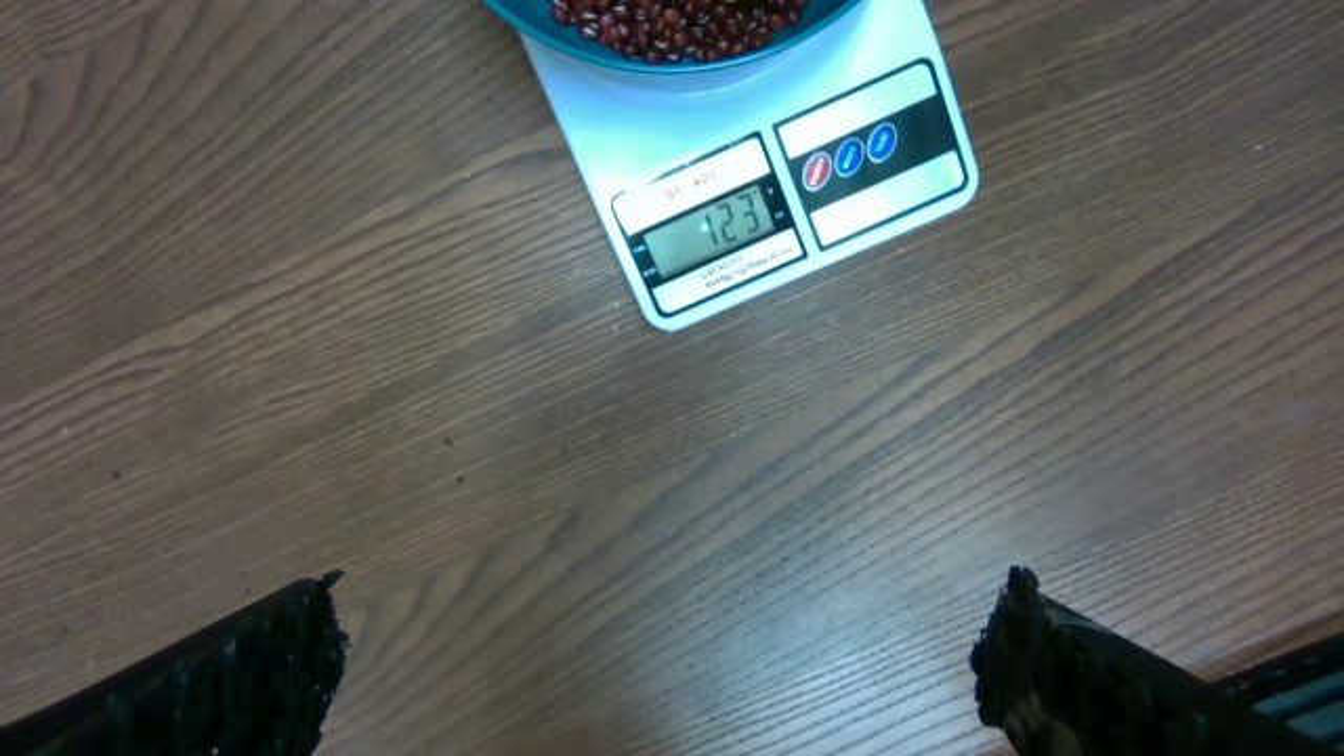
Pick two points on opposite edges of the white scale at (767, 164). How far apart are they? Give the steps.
Real size: about 15.2 cm
Edges: (589, 189), (935, 41)
Size in pixels = sqrt((935 - 589)^2 + (189 - 41)^2) = 376 px
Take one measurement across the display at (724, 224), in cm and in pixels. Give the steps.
Real size: about 5.1 cm
Edges: (653, 255), (765, 207)
Size in pixels = sqrt((765 - 653)^2 + (255 - 207)^2) = 122 px
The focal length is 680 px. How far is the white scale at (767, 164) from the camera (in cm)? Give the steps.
Distance = focal length * real size / size in pixels = 680 * 15.2 / 376 = 27.5 cm
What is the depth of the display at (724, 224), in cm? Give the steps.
Distance = focal length * real size / size in pixels = 680 * 5.1 / 122 = 28.4 cm
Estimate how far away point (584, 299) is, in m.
0.311
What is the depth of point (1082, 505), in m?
0.315
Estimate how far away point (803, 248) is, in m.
0.290
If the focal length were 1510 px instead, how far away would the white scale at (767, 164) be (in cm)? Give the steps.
Distance = focal length * real size / size in pixels = 1510 * 15.2 / 376 = 61.0 cm
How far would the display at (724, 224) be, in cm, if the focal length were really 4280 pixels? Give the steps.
Distance = focal length * real size / size in pixels = 4280 * 5.1 / 122 = 178.9 cm
